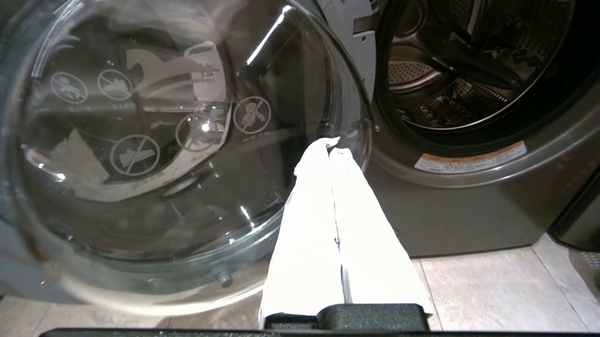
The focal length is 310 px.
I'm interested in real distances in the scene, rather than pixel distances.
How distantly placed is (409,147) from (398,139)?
0.105 ft

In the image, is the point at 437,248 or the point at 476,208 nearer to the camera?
the point at 476,208

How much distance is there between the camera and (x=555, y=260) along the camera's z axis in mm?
852

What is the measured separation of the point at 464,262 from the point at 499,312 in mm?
147

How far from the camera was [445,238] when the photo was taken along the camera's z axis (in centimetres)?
82.1

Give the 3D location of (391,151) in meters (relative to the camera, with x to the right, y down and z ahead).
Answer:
(0.191, -0.038, 0.638)

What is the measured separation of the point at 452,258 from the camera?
2.875 ft

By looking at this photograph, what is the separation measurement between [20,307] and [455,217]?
1217 millimetres

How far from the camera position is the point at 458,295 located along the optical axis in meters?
0.796

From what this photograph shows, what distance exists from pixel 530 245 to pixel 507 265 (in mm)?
100

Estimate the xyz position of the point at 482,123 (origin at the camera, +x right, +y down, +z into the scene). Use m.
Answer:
(0.437, -0.111, 0.725)

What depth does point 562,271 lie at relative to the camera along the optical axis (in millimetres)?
826

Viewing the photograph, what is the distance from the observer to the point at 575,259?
851 mm

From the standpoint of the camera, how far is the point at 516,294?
30.91 inches

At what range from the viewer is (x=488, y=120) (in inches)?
28.62

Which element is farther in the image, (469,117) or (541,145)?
(469,117)

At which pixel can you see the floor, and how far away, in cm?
(492, 290), 79.7 cm

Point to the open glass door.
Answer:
[141, 141]
